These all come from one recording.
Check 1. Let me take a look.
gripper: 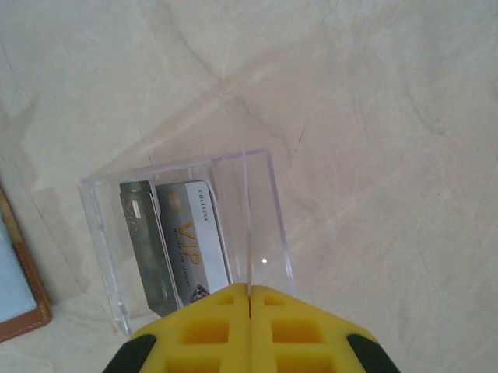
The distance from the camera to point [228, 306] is 7.7 cm.
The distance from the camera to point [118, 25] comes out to 20.4 cm.
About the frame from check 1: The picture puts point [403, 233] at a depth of 27.1 cm.
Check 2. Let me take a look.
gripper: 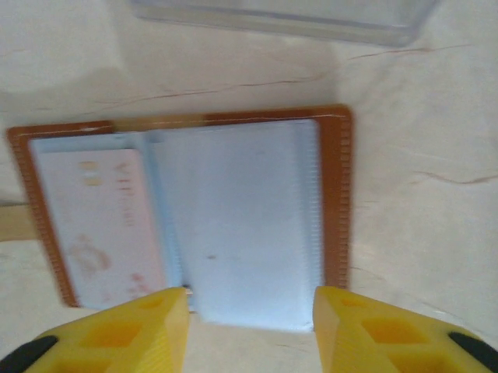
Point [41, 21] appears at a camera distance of 12.9 cm.
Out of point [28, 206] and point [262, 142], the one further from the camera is point [28, 206].
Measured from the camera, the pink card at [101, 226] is 14.6 cm away.
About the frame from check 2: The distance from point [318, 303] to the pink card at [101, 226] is 10.9 cm.
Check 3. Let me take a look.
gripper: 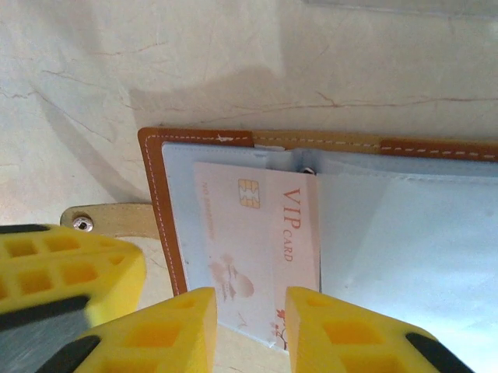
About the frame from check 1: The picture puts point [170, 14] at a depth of 21.1 cm.
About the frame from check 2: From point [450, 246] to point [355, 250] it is 3.8 cm.
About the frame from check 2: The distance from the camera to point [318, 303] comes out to 8.6 cm.
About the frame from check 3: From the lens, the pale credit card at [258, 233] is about 12.1 cm away.
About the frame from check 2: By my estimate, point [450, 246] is 12.7 cm from the camera.
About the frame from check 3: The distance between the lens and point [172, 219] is 14.7 cm.
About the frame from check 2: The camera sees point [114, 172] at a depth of 13.6 cm.
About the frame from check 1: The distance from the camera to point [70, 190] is 20.5 cm.
